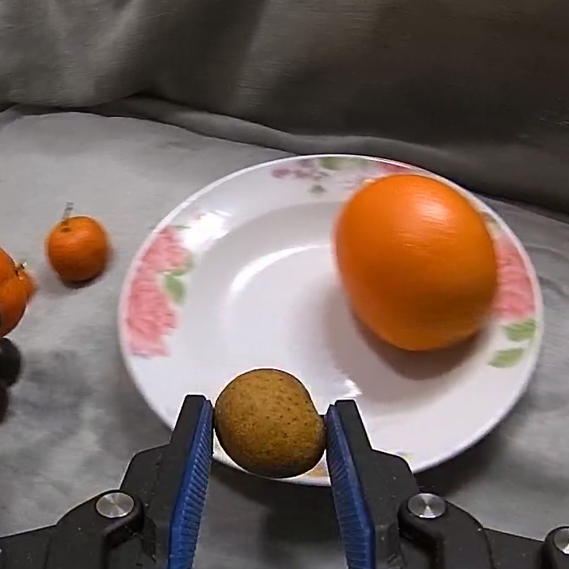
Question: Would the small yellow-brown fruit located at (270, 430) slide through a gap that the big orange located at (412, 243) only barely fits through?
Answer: Yes

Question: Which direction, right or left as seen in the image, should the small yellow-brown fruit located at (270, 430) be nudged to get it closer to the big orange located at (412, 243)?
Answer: Right

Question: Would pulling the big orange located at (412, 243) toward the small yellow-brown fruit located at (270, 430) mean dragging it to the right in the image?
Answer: No

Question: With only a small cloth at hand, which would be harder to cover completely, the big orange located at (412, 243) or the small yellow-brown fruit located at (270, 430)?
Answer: The big orange

